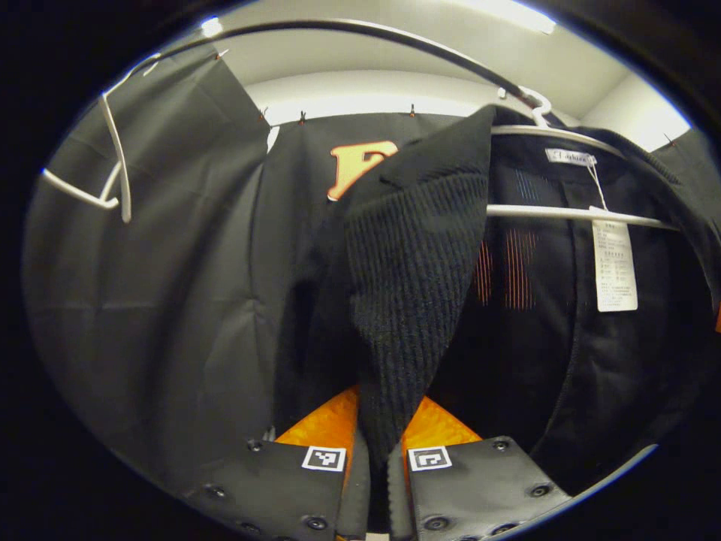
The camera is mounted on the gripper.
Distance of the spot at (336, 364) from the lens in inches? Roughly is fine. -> 6
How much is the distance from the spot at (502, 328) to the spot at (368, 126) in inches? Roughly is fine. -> 43
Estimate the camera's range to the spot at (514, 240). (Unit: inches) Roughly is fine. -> 6
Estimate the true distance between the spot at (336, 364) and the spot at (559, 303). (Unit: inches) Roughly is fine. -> 6
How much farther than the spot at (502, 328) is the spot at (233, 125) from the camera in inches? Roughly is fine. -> 23
